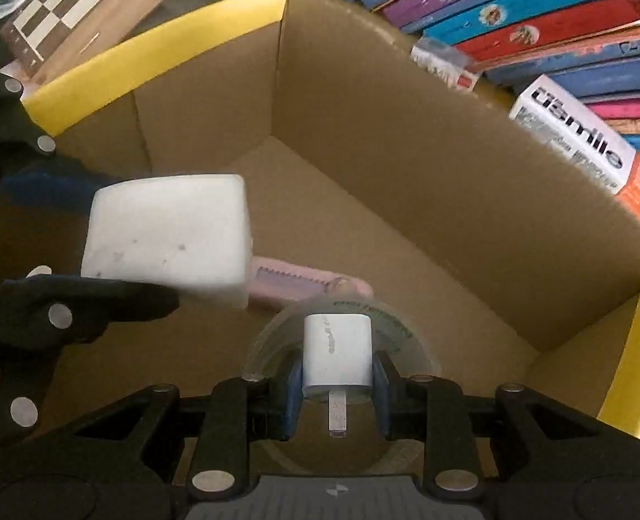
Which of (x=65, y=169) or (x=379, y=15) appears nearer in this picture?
(x=65, y=169)

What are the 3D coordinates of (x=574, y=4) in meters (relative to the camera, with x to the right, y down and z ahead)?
(0.168, -0.171, 0.198)

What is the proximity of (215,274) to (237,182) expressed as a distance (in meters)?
0.033

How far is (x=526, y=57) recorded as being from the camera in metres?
0.244

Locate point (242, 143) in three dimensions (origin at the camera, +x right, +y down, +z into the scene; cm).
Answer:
(-5.1, -7.6, 26.1)

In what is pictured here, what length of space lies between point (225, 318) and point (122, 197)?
0.357 feet

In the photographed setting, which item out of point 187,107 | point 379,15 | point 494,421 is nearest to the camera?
point 494,421

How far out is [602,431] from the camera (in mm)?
60

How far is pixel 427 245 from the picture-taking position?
241 mm

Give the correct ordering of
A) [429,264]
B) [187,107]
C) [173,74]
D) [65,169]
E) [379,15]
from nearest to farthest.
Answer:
[65,169], [173,74], [187,107], [429,264], [379,15]

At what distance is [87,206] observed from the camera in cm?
12.5

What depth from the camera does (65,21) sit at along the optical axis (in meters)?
0.243

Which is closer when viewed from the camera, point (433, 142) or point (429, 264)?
point (433, 142)

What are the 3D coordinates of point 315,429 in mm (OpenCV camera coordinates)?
(-3, 86, 198)

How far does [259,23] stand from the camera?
0.620ft

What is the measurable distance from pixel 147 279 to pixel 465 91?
5.68 inches

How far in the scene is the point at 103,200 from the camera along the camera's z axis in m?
0.120

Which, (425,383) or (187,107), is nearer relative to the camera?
(425,383)

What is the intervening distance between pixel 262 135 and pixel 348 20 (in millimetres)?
116

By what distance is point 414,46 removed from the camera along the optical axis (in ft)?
0.917

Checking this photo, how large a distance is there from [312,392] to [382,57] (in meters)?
0.148

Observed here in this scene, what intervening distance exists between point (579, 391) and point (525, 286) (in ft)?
0.232

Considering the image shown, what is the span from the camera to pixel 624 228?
0.137m
